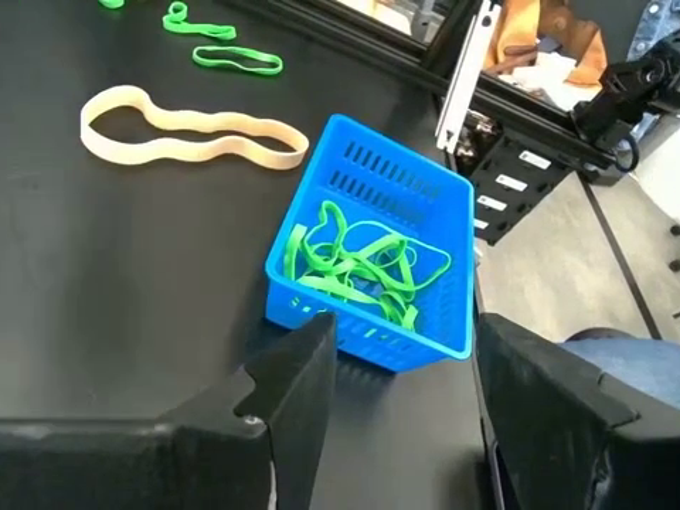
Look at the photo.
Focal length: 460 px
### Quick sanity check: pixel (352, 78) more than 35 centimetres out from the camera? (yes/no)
yes

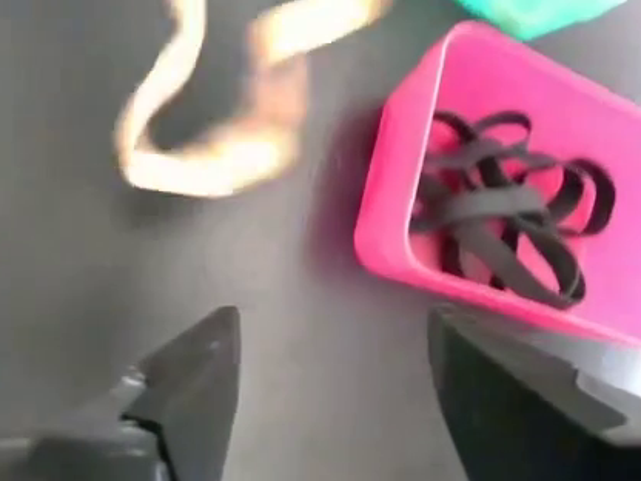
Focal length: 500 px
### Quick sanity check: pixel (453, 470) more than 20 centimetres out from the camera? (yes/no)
yes

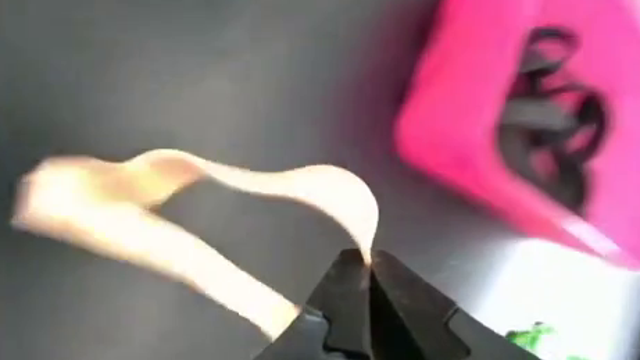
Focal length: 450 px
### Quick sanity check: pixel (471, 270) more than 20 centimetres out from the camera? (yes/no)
yes

